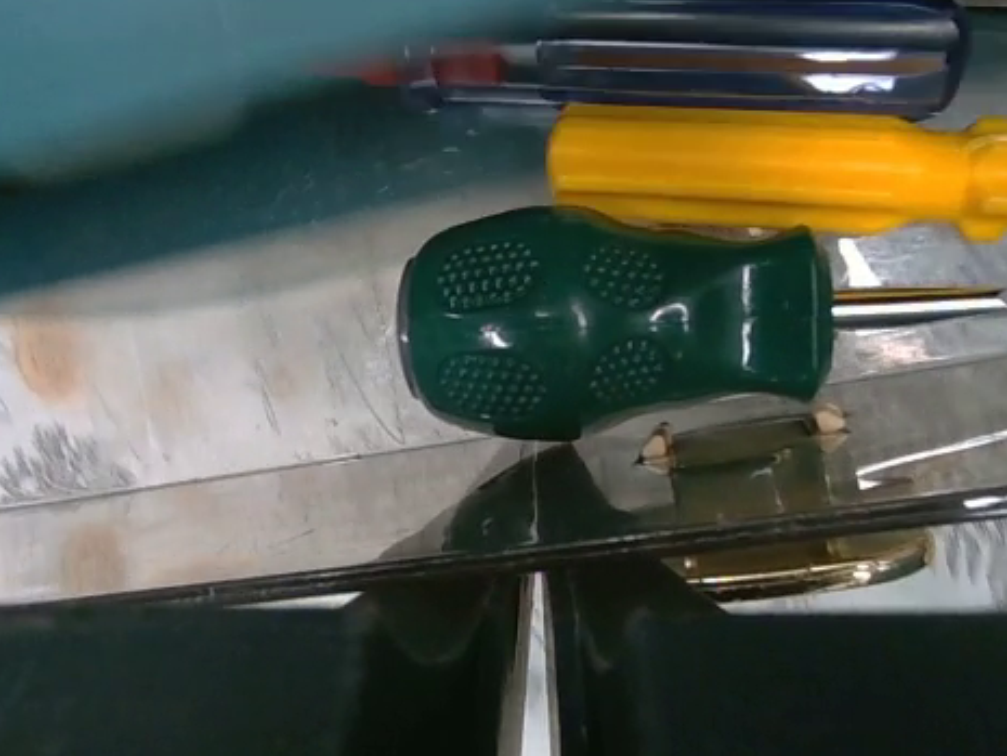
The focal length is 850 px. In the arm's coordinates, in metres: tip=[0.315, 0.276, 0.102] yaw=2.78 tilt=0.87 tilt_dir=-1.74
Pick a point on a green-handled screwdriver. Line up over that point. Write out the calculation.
Green-handled screwdriver: pixel (551, 321)
Where the gripper would land: (607, 421)
Error right in the picture ≈ 0.009 m (measured parallel to the ground, though from here the point appears left of the landing spot)
Error up in the picture ≈ 0.025 m
Picture right, in the arm's axes = (cos(yaw), sin(yaw)) = (cos(2.78), sin(2.78)) = (-0.935, 0.354)
Picture up, in the arm's axes = (-sin(yaw), cos(yaw)) = (-0.354, -0.935)
Move = error right × picture right + error up × picture up = 0.009 × (-0.935, 0.354) + 0.025 × (-0.354, -0.935) = (-0.017, -0.020) m
Target = tip + move = (0.315, 0.276) + (-0.017, -0.020) = (0.298, 0.256) m
Distance to move = √((-0.017)² + (-0.020)²) = 0.026 m
Already lined up (within 0.02 m)? 0.026 ≥ 0.02, so no
